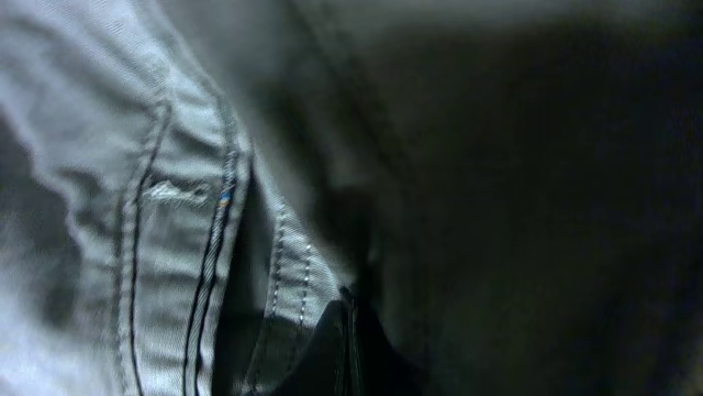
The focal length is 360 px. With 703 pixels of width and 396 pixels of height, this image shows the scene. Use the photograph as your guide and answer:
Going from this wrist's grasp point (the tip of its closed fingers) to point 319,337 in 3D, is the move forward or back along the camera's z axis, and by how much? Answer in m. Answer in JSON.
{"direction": "back", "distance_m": 0.024}

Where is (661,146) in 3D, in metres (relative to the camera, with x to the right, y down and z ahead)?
(0.073, -0.011, 0.082)

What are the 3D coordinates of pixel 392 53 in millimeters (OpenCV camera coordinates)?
(12, -38, 95)

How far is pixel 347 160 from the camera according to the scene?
10.7 centimetres

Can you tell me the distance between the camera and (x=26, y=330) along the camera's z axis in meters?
0.141

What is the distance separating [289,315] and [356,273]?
0.028m

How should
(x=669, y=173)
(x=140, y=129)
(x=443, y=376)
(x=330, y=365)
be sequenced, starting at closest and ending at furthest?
(x=330, y=365)
(x=669, y=173)
(x=443, y=376)
(x=140, y=129)

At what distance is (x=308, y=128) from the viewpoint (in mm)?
111

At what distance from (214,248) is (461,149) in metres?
0.085

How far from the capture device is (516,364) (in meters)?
0.102

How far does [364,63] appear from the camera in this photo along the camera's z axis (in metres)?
0.099

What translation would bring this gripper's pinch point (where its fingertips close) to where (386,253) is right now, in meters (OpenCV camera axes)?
(0.012, -0.018, 0.012)

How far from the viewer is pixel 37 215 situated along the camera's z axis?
0.460ft

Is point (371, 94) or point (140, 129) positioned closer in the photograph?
point (371, 94)

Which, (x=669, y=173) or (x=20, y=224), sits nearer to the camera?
(x=669, y=173)

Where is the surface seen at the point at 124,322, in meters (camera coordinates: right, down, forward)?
(-0.082, 0.046, 0.129)

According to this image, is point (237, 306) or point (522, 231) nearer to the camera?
point (522, 231)

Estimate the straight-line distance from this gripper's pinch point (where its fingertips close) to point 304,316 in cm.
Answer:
2.6

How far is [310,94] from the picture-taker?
10.9cm

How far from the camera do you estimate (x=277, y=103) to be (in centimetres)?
11.4

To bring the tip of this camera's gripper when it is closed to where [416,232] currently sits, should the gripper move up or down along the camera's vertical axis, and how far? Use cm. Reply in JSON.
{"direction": "up", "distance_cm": 2.4}

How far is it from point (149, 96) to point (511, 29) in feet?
0.387

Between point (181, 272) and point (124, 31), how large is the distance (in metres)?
0.088

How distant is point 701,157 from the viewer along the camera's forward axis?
80 mm

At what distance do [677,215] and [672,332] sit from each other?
3.1 cm

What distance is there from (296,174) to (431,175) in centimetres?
4.3

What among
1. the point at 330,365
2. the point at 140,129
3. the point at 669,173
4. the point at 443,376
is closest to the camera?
the point at 330,365
